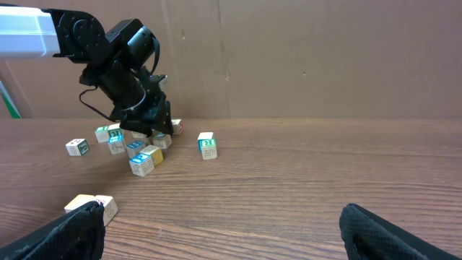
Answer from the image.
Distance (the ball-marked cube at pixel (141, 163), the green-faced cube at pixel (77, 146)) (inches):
8
